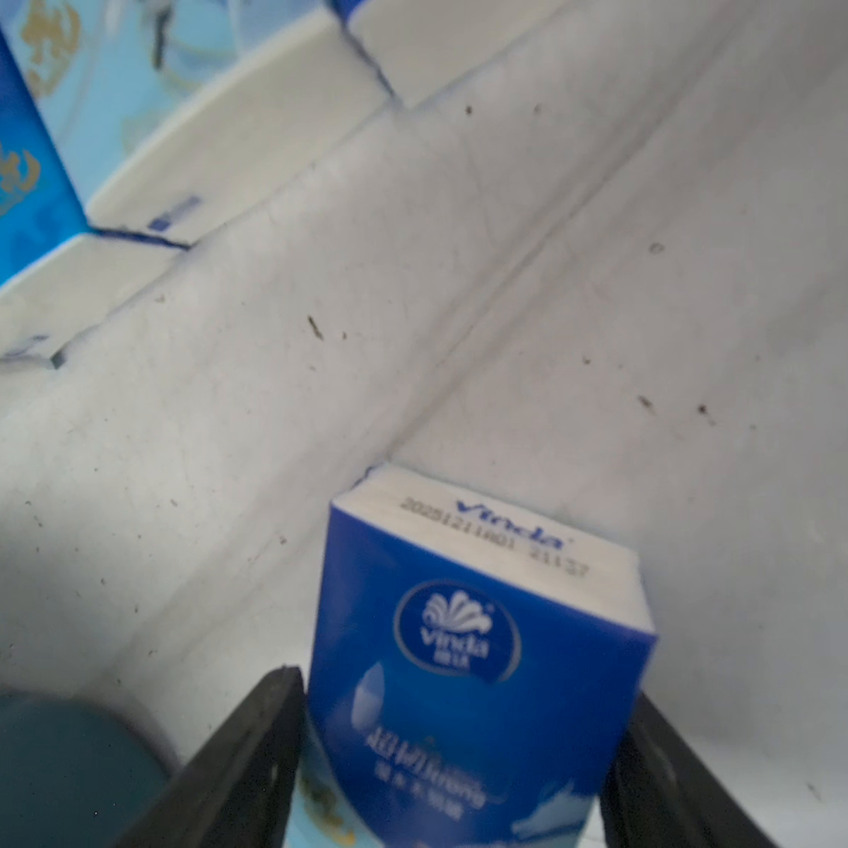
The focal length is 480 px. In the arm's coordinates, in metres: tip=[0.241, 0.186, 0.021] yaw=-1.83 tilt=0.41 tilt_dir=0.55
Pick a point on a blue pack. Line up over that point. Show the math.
Blue pack: pixel (477, 647)
Where the gripper would land: (450, 696)
Error right in the picture ~ 0.009 m
Error up in the picture ~ 0.023 m
Picture right, in the arm's axes = (cos(yaw), sin(yaw)) = (cos(-1.83), sin(-1.83)) = (-0.256, -0.967)
Picture up, in the arm's axes = (-sin(yaw), cos(yaw)) = (0.967, -0.256)
Move = error right * picture right + error up * picture up = 0.009 * (-0.256, -0.967) + 0.023 * (0.967, -0.256) = (0.020, -0.015) m
Goal = tip + move = (0.241, 0.186) + (0.020, -0.015) = (0.261, 0.171) m
Distance to move = sqrt(0.020**2 + (-0.015)**2) = 0.025 m
Already lined up (within 0.02 m)? 0.025 >= 0.02, so no
